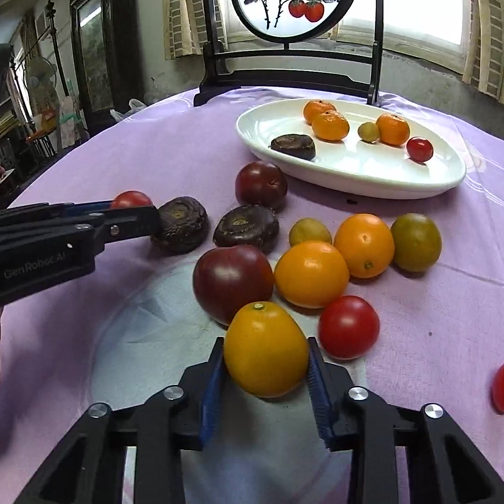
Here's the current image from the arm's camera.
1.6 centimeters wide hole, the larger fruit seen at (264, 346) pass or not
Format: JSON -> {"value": false}
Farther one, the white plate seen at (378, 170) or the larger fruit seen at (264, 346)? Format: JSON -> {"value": "white plate"}
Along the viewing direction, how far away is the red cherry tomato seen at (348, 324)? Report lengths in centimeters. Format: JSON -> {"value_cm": 10.9}
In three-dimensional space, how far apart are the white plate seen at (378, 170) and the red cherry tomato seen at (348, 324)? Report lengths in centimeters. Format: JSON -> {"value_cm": 18.6}
